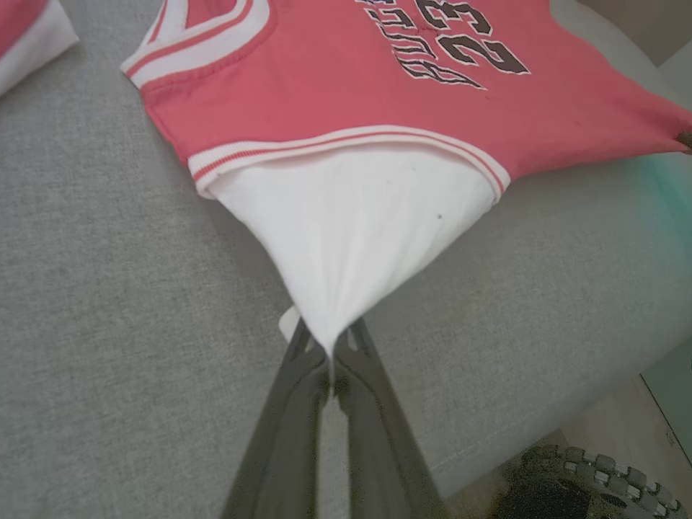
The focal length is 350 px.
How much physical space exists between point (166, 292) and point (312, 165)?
0.256 feet

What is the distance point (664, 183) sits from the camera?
35.5 centimetres

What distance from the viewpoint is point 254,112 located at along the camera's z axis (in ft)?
0.551

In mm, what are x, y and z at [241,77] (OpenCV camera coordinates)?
(-53, -92, 179)

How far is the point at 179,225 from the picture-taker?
14.6 centimetres

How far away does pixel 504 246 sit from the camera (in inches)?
8.76

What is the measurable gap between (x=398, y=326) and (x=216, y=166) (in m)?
0.110

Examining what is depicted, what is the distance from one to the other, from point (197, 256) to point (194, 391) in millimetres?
55

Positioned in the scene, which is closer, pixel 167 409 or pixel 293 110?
pixel 167 409

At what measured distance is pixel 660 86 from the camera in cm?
50.2

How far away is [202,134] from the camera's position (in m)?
0.152

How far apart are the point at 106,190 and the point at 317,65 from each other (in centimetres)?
12.9

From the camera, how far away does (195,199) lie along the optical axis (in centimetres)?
15.3

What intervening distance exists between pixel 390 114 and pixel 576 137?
5.86 inches

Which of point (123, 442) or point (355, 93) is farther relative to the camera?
point (355, 93)

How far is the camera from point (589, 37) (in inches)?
17.81

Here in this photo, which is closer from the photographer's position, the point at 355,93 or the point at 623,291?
the point at 355,93

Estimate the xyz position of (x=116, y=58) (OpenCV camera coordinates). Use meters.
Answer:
(-0.111, -0.098, 0.166)

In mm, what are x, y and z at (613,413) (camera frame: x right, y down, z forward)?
(514, 296, 670)

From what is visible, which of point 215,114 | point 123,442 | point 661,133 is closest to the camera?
point 123,442

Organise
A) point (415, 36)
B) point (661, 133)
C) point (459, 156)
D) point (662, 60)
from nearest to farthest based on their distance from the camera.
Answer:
point (459, 156) < point (415, 36) < point (661, 133) < point (662, 60)

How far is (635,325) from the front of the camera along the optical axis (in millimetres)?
269

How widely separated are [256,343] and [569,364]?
0.657 feet
